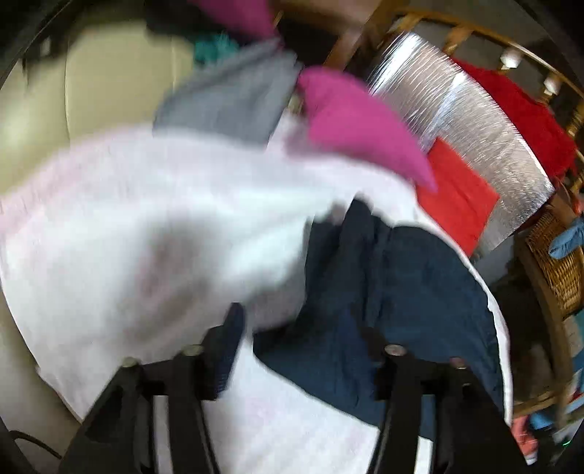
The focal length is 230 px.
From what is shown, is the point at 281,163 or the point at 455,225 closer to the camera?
the point at 281,163

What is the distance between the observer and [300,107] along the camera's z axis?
1.556ft

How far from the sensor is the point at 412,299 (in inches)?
9.34

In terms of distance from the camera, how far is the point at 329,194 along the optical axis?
0.429m

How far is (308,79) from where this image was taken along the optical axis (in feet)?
1.481

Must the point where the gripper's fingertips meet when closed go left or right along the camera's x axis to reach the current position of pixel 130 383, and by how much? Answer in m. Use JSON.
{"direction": "left", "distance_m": 0.055}

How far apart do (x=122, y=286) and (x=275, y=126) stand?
0.455 meters

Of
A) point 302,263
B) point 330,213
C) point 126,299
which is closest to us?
point 126,299

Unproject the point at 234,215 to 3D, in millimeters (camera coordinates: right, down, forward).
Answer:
(-72, -42, 269)

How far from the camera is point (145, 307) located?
163mm

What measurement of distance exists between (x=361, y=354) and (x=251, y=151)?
442 mm

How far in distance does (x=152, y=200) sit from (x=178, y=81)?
0.325 metres

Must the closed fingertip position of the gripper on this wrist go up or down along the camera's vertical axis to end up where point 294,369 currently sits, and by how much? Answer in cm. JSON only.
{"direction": "down", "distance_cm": 6.1}

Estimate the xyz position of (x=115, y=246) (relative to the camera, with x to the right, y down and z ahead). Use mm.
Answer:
(-184, -3, 181)

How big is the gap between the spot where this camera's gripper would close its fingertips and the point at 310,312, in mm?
60

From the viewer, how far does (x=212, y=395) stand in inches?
2.45

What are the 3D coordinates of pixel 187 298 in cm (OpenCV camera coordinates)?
(-9.6, 4.5, 18.7)

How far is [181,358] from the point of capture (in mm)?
67

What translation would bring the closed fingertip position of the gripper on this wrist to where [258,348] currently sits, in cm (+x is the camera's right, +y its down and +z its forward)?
(-2.7, 4.5, 3.6)

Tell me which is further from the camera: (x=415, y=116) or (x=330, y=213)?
(x=415, y=116)

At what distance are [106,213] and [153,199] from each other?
2.54 inches

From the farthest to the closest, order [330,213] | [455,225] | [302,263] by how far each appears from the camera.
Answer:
[455,225]
[330,213]
[302,263]

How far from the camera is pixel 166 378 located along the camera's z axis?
62 millimetres

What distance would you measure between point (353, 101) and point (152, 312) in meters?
0.505

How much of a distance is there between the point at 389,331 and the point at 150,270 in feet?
0.804

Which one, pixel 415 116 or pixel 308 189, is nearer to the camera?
pixel 308 189

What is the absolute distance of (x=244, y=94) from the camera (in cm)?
40.6
